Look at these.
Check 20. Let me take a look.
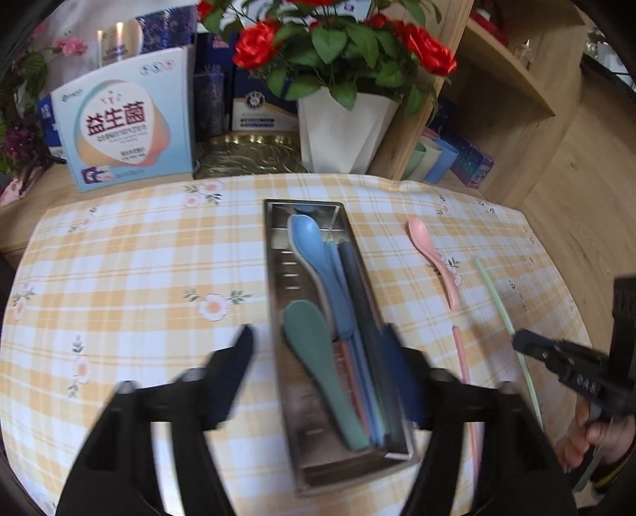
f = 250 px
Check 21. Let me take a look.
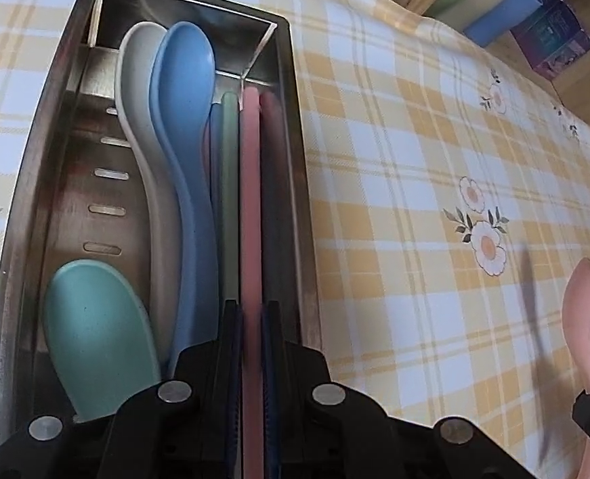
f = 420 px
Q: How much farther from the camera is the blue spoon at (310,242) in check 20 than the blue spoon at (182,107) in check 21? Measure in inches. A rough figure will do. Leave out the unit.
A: 5
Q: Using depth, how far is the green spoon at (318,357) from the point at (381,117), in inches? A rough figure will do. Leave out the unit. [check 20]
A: 13
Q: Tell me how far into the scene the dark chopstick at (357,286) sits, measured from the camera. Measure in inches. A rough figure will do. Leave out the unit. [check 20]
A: 9
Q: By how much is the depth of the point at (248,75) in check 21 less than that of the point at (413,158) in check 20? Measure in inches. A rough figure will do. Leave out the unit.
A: 8
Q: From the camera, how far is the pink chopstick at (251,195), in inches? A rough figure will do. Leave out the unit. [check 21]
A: 6
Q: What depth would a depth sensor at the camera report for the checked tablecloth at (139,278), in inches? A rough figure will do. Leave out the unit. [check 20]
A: 9
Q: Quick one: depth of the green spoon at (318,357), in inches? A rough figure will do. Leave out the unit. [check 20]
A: 8
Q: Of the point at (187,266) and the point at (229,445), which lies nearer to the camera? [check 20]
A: point at (229,445)
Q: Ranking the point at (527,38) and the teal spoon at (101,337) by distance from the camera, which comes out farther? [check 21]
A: point at (527,38)
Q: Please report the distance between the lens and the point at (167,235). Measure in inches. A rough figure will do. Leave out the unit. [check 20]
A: 10
